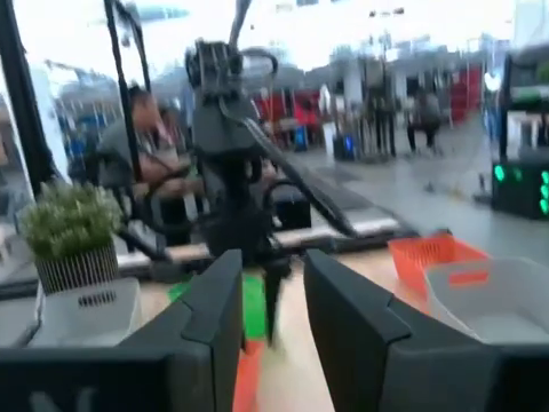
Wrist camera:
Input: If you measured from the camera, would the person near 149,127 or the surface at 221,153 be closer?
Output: The surface at 221,153 is closer.
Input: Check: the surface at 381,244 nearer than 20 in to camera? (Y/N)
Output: N
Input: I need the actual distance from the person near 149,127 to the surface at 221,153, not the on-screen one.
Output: About 91.1 in.
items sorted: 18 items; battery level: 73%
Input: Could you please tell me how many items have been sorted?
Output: 18 items have been sorted.
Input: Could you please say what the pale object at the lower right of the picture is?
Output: It is a white or light grey plastic basket.
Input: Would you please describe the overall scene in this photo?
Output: The photo is a blurry view of a tabletop in a large, bright workspace, with dark gripper fingers in the foreground. A black robot arm stands across the table, with plastic baskets and a potted plant around it. People and cluttered work areas are visible in the background.
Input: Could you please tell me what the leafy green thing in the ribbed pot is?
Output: It is a small bushy potted plant.
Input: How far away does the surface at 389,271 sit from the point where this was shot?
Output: Depth: 27.4 in.
